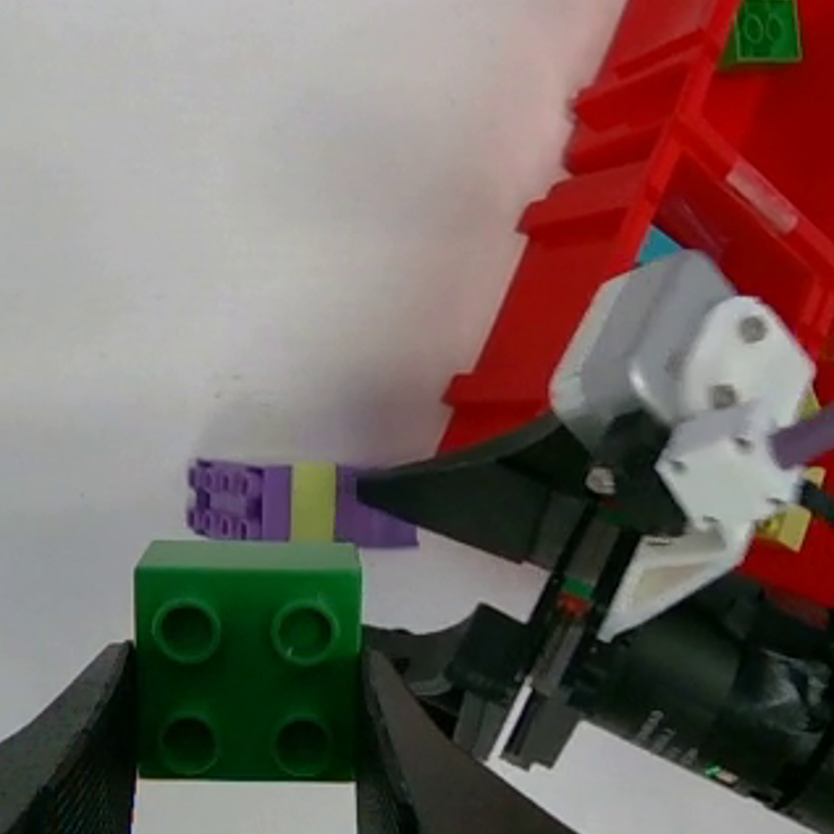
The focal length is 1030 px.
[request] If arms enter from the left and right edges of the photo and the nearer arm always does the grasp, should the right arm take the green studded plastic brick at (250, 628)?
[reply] No
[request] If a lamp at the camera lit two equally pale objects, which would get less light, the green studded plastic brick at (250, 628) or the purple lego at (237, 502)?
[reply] The purple lego
